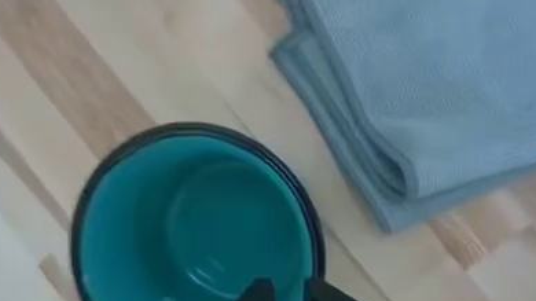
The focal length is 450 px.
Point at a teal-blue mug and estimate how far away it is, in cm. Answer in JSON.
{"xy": [195, 221], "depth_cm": 26.6}
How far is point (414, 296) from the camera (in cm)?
26.2
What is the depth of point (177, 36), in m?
0.276
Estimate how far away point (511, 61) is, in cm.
22.0
